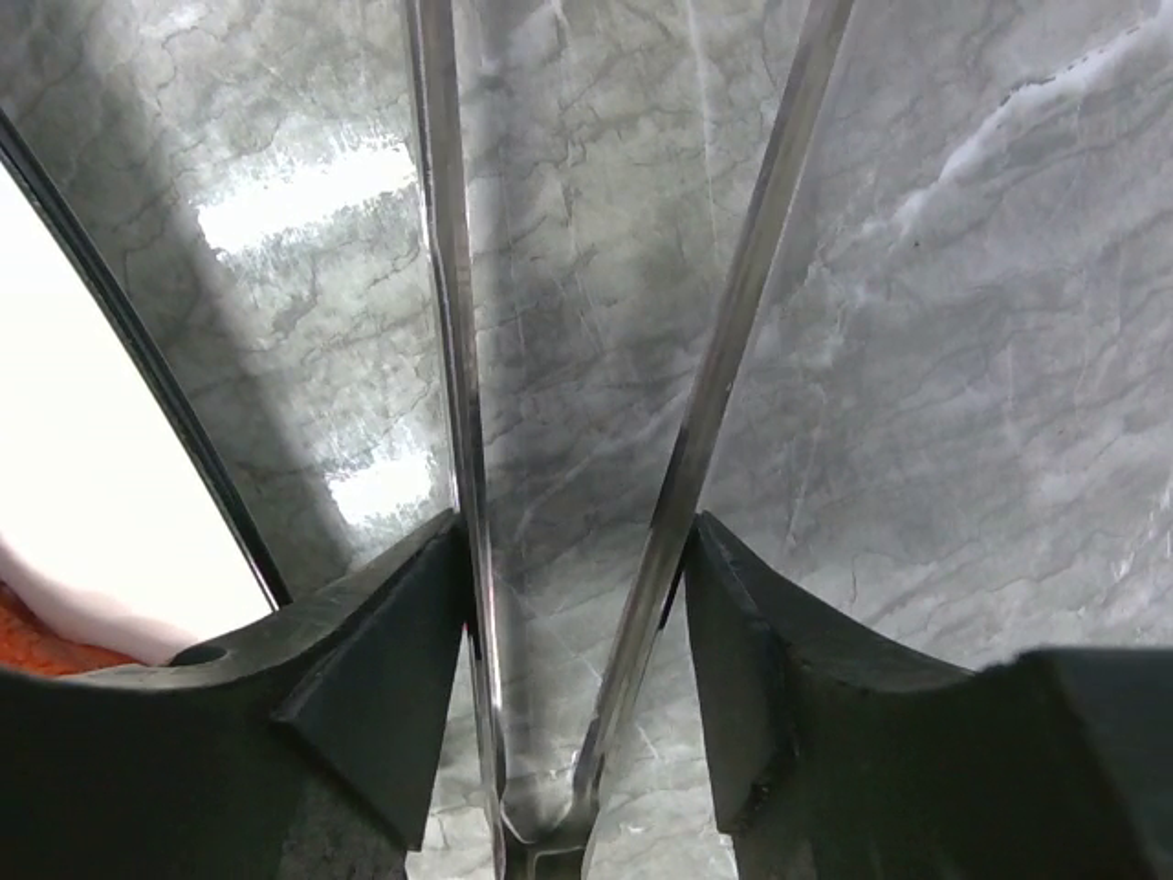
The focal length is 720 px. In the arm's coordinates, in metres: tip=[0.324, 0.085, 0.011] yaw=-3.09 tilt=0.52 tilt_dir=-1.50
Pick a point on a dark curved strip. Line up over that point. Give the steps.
Dark curved strip: at (99, 279)
Where the gripper would land: (575, 520)
Error right in the picture ≈ -0.075 m
Error up in the picture ≈ 0.053 m
Picture right, in the arm's axes = (cos(yaw), sin(yaw)) = (cos(-3.09), sin(-3.09)) = (-0.999, -0.052)
Picture up, in the arm's axes = (-sin(yaw), cos(yaw)) = (0.052, -0.999)
Move = error right * picture right + error up * picture up = -0.075 * (-0.999, -0.052) + 0.053 * (0.052, -0.999) = (0.078, -0.049) m
Target = tip + move = (0.324, 0.085) + (0.078, -0.049) = (0.402, 0.036) m
Distance to move = sqrt(0.078^2 + (-0.049)^2) = 0.092 m
Already lined up (within 0.02 m)? 0.092 >= 0.02, so no
